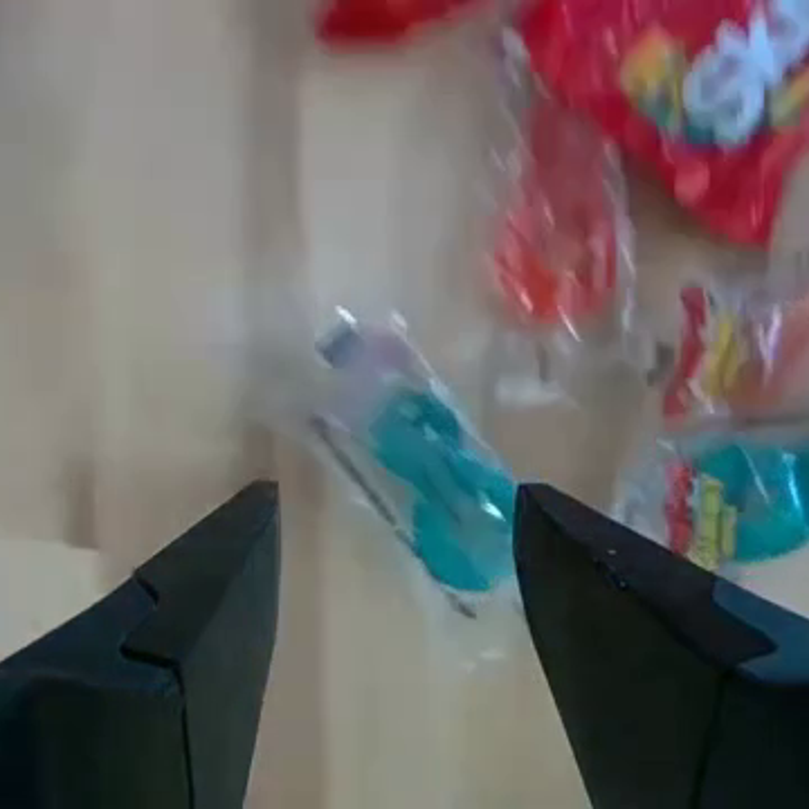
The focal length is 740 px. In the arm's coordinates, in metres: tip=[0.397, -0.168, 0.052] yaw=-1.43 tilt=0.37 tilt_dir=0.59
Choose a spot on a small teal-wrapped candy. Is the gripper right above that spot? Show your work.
Small teal-wrapped candy: pixel (434, 500)
Where the gripper would land: (433, 484)
Gap right in the image ~ 0.000 m
Gap up in the image ~ -0.003 m
Image right, in the arm's axes = (cos(yaw), sin(yaw)) = (cos(-1.43), sin(-1.43)) = (0.140, -0.990)
Image up, in the arm's axes = (-sin(yaw), cos(yaw)) = (0.990, 0.140)
Move = gap right * image right + gap up * image up = 0.000 * (0.140, -0.990) + (-0.003) * (0.990, 0.140) = (-0.003, 0.000) m
Target = tip + move = (0.397, -0.168) + (-0.003, 0.000) = (0.394, -0.168) m
Distance to move = sqrt((-0.003)**2 + 0.000**2) = 0.003 m
Lined up (within 0.02 m)? 0.003 < 0.02, so yes
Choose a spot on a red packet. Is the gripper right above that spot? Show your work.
Red packet: pixel (706, 82)
Where the gripper would land: (433, 484)
Gap right in the image ~ 0.048 m
Gap up in the image ~ 0.076 m
Image right, in the arm's axes = (cos(yaw), sin(yaw)) = (cos(-1.43), sin(-1.43)) = (0.140, -0.990)
Image up, in the arm's axes = (-sin(yaw), cos(yaw)) = (0.990, 0.140)
Move = gap right * image right + gap up * image up = 0.048 * (0.140, -0.990) + 0.076 * (0.990, 0.140) = (0.082, -0.037) m
Target = tip + move = (0.397, -0.168) + (0.082, -0.037) = (0.479, -0.205) m
Distance to move = sqrt(0.082**2 + (-0.037)**2) = 0.090 m
Lined up (within 0.02 m)? 0.090 >= 0.02, so no
